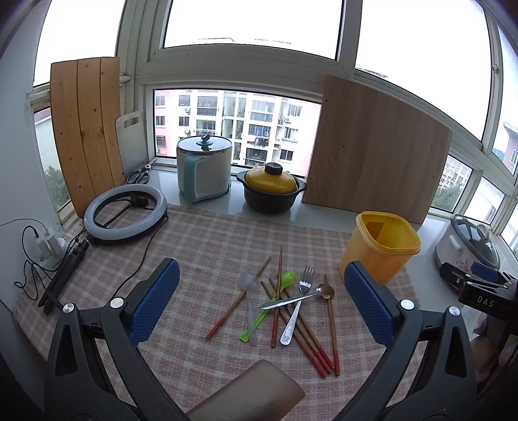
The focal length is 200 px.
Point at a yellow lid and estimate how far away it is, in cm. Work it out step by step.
Location: (268, 178)
Endpoints: (244, 178), (294, 178)
Apparent size = 294 - 244 = 50 px
Actual size ≈ 13.2 cm
Depth = focal length · actual size / apparent size = 200 · 13.2 / 50 = 52.8 cm
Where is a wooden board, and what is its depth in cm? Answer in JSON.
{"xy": [380, 152], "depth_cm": 50.7}
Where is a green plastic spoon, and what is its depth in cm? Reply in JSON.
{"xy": [288, 278], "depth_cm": 35.0}
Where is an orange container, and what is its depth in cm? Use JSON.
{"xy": [382, 249], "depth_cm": 26.7}
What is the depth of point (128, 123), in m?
0.506
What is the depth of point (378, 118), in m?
0.461
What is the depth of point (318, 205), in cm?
59.6
